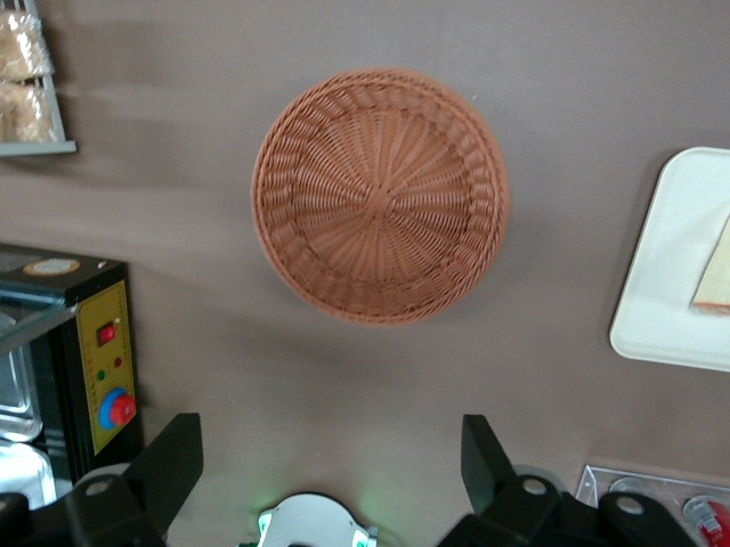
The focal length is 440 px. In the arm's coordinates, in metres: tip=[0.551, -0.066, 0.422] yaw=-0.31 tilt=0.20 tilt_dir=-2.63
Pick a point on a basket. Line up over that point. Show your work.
Basket: at (379, 196)
Where the gripper would land: (400, 221)
Offset right in the image ≈ -0.026 m
Offset up in the image ≈ 0.032 m
Image right, in the arm's axes = (cos(yaw), sin(yaw)) = (cos(-0.31), sin(-0.31)) = (0.952, -0.305)
Image up, in the arm's axes = (-sin(yaw), cos(yaw)) = (0.305, 0.952)
Move = offset right · image right + offset up · image up = -0.026 · (0.952, -0.305) + 0.032 · (0.305, 0.952) = (-0.015, 0.038) m
New position = tip + move = (0.551, -0.066) + (-0.015, 0.038) = (0.536, -0.028) m
Length of the move = √((-0.015)² + 0.038²) = 0.041 m
Lined up to begin with (within 0.02 m)? 0.041 ≥ 0.02, so no
